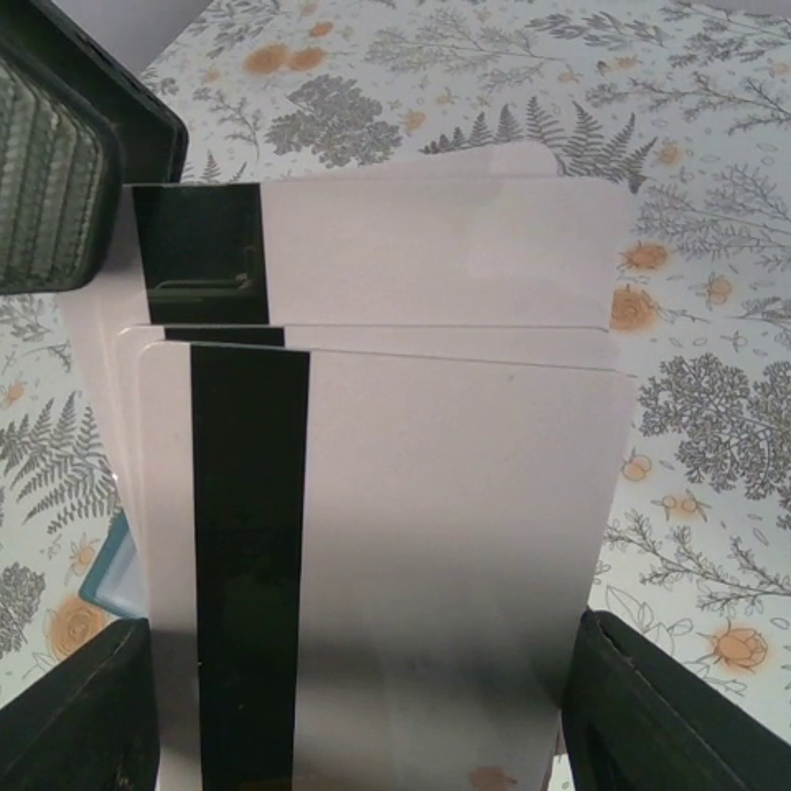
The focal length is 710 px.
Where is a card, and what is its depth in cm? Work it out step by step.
Position in the image: (379, 486)
Opposite edges: (145, 564), (592, 568)
Size in the image = √((592 - 145)² + (568 - 564)²) = 447 px
True size ≈ 5.3 cm
Depth = focal length × true size / size in the image = 710 × 5.3 / 447 = 8.4 cm
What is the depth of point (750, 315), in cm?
37.9
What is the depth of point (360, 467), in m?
0.079
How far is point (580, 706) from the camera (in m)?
0.089
